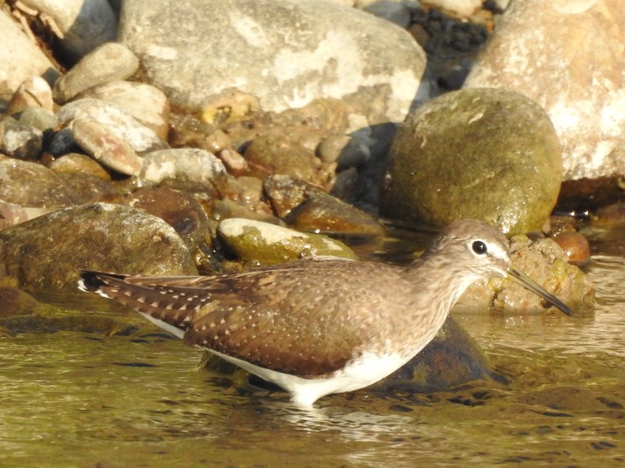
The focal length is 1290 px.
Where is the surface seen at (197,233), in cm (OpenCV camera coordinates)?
(-94, 0, 1056)

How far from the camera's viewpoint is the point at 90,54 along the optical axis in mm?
13223

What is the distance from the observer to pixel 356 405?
23.7 ft

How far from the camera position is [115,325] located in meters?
8.52

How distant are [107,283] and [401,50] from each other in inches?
280

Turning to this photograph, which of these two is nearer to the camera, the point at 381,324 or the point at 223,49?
the point at 381,324

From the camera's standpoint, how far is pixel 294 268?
7.21m

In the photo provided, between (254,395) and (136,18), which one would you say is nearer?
(254,395)

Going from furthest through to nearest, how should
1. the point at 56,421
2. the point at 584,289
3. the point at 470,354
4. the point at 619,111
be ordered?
the point at 619,111, the point at 584,289, the point at 470,354, the point at 56,421

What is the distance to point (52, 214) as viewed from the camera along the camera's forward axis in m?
9.80

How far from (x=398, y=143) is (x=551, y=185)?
156 cm

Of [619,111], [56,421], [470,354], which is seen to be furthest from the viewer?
[619,111]

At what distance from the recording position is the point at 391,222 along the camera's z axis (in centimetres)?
1247

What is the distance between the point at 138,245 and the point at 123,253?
0.12m

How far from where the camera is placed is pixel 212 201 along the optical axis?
38.9 ft

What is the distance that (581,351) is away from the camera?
328 inches

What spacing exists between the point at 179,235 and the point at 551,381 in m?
3.82

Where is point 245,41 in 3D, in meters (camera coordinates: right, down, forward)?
(-0.71, -2.02, 13.54)

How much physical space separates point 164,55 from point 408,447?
788 cm

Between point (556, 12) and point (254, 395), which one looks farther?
point (556, 12)

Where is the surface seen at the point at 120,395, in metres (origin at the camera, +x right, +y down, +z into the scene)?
(-1.05, 0.88, 7.05)

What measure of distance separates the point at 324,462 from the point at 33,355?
2410 millimetres

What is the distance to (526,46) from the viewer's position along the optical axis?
12.9m
